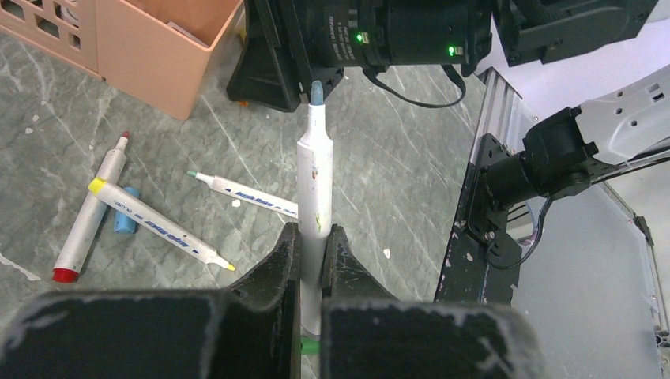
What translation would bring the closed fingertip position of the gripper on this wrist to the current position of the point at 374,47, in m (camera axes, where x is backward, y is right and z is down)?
(-0.073, 0.032, -0.111)

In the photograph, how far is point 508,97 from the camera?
643 mm

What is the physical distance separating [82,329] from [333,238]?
9.0 centimetres

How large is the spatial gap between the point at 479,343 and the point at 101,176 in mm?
263

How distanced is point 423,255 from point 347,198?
4.31 inches

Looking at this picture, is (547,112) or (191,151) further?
(547,112)

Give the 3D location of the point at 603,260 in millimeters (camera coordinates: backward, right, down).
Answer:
(-610, 487, 124)

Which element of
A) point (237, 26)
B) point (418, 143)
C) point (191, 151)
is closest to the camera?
point (191, 151)

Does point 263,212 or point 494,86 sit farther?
point 494,86

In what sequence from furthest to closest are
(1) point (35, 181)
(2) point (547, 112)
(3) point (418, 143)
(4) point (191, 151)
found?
(2) point (547, 112) → (3) point (418, 143) → (4) point (191, 151) → (1) point (35, 181)

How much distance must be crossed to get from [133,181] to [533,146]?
424 millimetres

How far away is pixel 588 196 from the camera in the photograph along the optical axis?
2.230 feet

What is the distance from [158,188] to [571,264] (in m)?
0.60

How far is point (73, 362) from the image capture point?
30 mm

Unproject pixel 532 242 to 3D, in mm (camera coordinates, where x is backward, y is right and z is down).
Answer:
(-493, 289, 75)

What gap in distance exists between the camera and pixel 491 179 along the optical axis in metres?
0.47

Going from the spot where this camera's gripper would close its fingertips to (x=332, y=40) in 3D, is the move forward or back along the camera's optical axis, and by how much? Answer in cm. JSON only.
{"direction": "forward", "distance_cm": 8.0}

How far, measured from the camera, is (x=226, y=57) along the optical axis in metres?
0.33

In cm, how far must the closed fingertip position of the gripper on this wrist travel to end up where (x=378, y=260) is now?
20.5

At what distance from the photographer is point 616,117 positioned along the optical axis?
0.33 m

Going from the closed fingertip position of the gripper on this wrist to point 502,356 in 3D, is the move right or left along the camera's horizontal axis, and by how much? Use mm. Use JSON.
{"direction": "right", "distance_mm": 22}

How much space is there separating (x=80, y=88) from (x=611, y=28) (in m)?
0.34

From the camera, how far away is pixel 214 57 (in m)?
0.25

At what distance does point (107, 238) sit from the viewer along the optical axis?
22.7 centimetres

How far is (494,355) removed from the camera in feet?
0.10

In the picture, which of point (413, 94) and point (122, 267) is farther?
point (413, 94)

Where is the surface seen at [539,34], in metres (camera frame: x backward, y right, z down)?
(-0.181, 0.110, -0.084)
